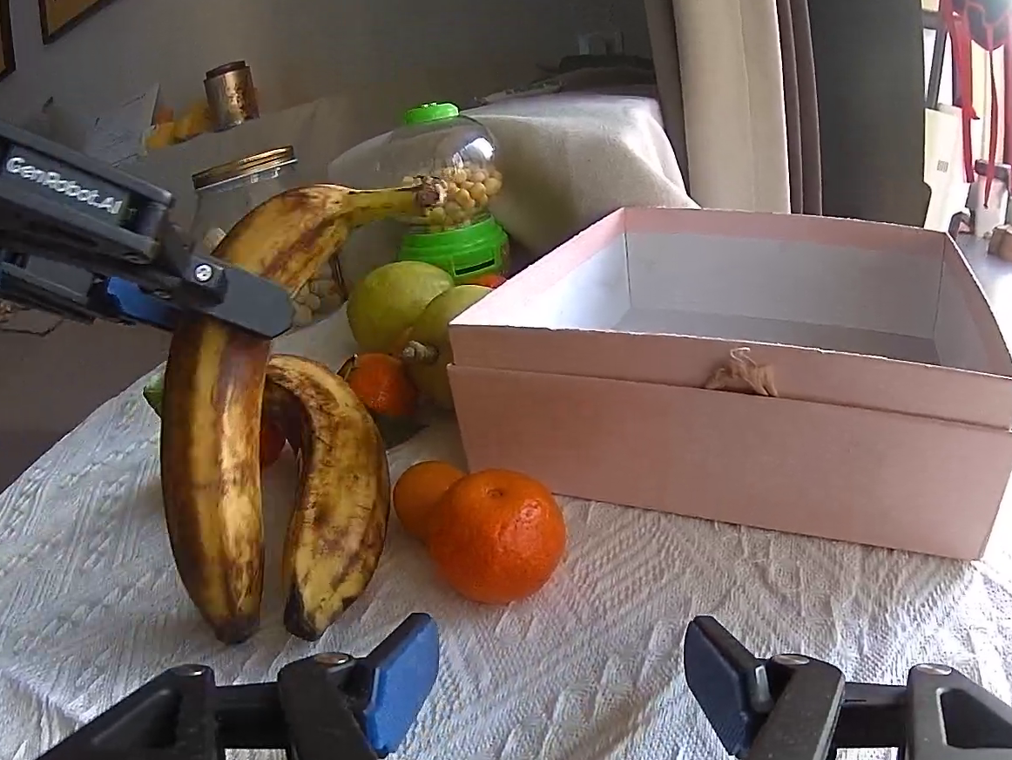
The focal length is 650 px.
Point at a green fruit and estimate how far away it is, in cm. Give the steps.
Position in the image: (394, 294)
Endpoints: (354, 339), (425, 263)
Size in pixels = √((425 − 354)² + (339 − 263)²) = 104 px
Physical size ≈ 6.1 cm
Depth = focal length × physical size ÷ size in pixels = 650 × 6.1 ÷ 104 = 38.1 cm
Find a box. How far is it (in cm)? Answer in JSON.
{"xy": [887, 439], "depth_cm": 17.8}
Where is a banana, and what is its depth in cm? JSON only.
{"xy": [335, 538], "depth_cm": 19.6}
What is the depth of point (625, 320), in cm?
37.8
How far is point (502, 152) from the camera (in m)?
0.383
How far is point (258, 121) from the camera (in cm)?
101.5
